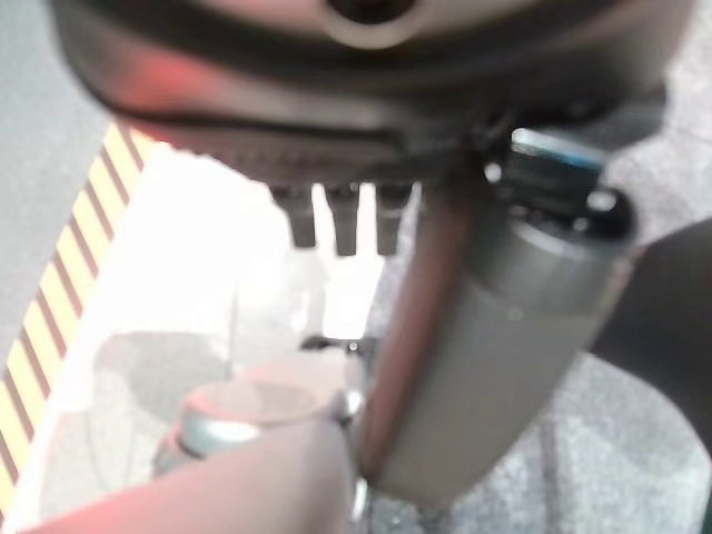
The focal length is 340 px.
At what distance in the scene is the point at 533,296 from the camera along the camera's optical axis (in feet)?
0.259

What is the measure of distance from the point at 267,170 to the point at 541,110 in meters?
0.065

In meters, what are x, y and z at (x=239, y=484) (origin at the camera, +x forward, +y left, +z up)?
(0.112, 0.044, -0.069)

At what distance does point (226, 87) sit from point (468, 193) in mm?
57

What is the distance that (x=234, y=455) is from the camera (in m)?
0.133

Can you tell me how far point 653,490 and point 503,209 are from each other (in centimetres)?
64.2

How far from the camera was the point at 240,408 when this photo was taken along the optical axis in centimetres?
21.0

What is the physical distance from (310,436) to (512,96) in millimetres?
169

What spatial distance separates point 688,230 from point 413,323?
0.300m

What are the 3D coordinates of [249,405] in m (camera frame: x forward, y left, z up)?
(0.217, 0.079, -0.082)

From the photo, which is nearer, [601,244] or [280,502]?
[601,244]

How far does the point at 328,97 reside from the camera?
0.208 feet

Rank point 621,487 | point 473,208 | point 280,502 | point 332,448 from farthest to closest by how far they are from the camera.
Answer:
point 621,487, point 332,448, point 280,502, point 473,208

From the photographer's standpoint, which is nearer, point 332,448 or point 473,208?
point 473,208

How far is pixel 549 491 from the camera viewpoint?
1.535 ft

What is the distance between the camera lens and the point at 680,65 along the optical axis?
1.849 ft

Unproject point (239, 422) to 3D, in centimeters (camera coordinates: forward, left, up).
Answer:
(19.4, 7.6, -8.3)

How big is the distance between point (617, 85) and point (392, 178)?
0.161 feet

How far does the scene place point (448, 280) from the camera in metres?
0.089

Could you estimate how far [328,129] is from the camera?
0.070 metres

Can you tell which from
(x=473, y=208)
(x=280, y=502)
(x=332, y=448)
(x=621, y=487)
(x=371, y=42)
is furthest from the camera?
(x=621, y=487)

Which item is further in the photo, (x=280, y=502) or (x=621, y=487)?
(x=621, y=487)

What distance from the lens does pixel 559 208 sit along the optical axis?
0.246ft
